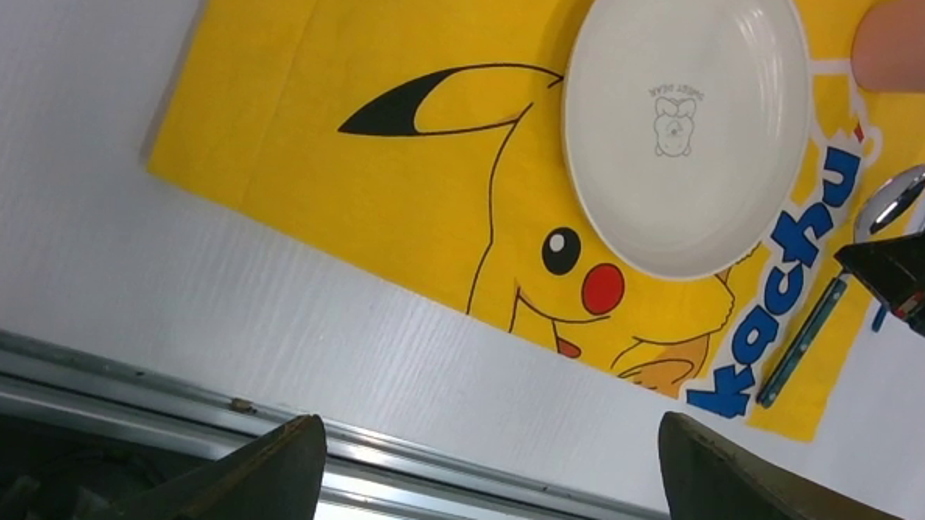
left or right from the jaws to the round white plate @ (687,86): right
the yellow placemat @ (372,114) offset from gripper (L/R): left: 6.0 cm
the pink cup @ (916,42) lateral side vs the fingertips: right
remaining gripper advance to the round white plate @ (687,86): 29.5 cm
